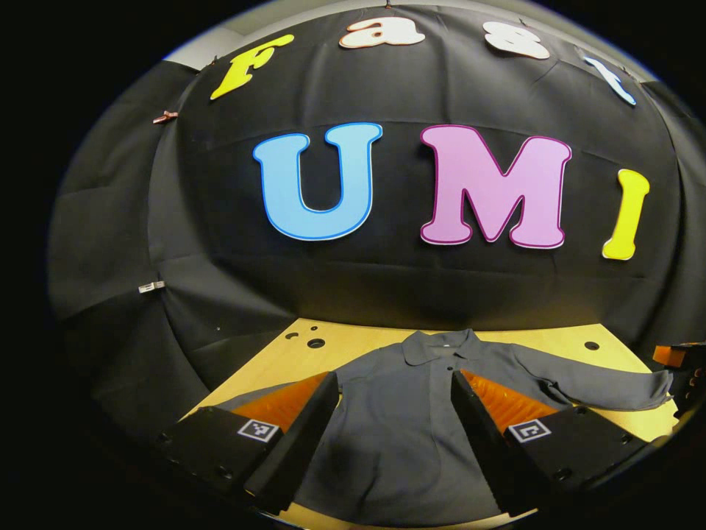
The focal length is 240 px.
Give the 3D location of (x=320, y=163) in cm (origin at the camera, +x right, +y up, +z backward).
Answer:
(-8.6, 26.7, -50.4)

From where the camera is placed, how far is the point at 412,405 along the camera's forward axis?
14.70 inches

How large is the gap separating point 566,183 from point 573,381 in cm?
52.1

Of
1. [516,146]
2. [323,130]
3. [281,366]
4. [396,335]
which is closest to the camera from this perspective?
[516,146]

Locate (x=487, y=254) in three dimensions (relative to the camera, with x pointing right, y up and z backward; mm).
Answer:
(303, 30, -470)

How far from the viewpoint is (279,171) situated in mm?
539

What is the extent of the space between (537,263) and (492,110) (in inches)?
16.56

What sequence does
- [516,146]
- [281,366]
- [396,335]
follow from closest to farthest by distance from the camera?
1. [516,146]
2. [281,366]
3. [396,335]

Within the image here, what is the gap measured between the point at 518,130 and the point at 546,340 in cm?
63.4

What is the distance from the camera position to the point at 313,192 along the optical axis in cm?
53.8

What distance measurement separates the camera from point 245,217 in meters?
0.63

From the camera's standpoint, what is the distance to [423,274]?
0.55 metres

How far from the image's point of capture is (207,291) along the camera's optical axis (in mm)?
727

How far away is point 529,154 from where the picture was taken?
338 mm

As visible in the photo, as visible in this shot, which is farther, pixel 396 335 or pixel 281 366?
pixel 396 335

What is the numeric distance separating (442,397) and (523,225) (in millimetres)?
452

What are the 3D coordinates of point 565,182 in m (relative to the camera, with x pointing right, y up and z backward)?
(0.453, 0.217, -0.327)

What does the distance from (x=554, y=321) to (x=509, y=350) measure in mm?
210

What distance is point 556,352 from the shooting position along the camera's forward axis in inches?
16.05

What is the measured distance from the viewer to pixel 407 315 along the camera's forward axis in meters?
0.64

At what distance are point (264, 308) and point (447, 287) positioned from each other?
61.4cm

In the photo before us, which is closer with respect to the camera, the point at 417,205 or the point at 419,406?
the point at 419,406

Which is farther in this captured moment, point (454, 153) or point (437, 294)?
point (437, 294)
